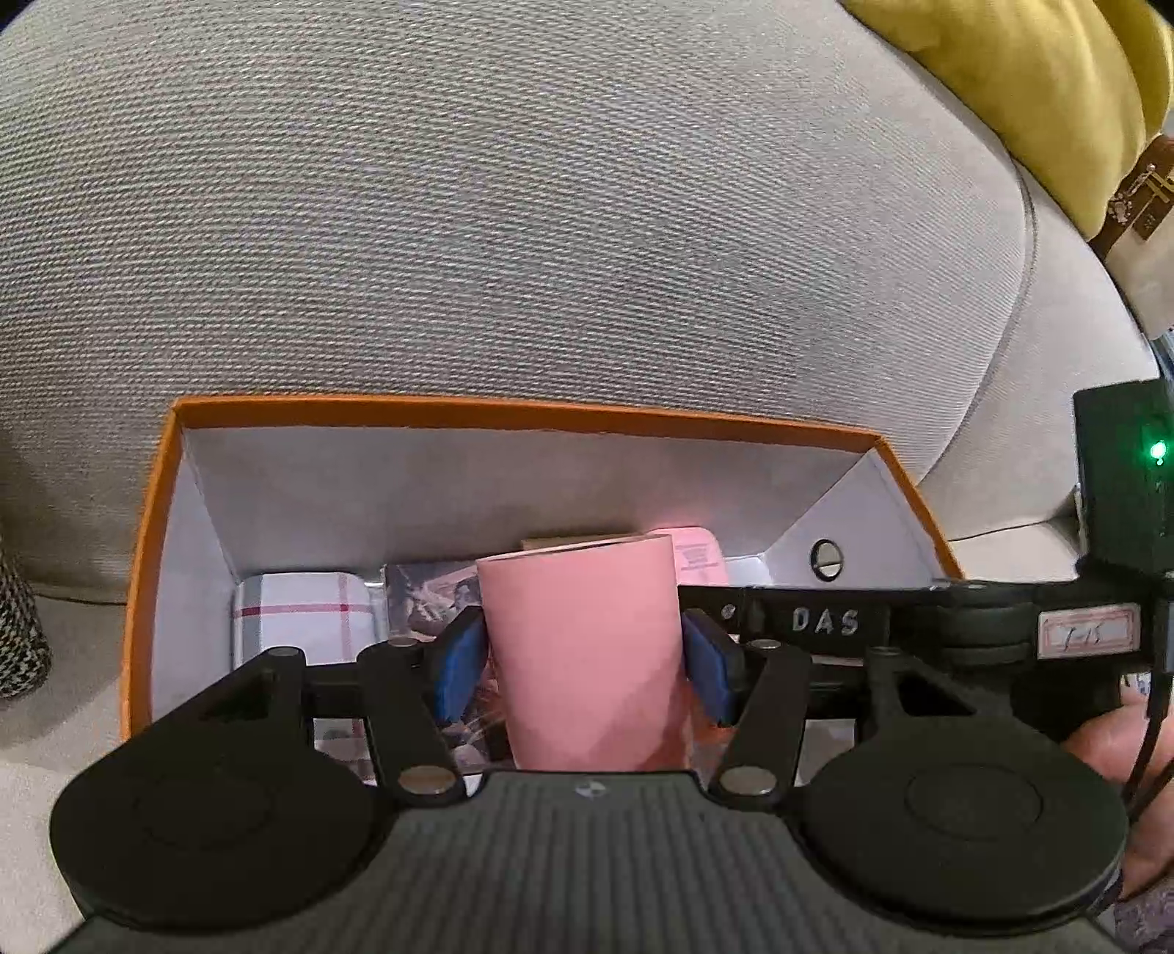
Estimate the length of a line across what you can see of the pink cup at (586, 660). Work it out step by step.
Real size ~ 4.6 cm
Edge pixels: (495, 673), (682, 648)
Size in the image = sqrt((682 - 495)**2 + (673 - 648)**2) = 189 px
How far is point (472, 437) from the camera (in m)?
0.167
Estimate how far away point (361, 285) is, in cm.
13.2
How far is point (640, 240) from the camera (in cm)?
15.4
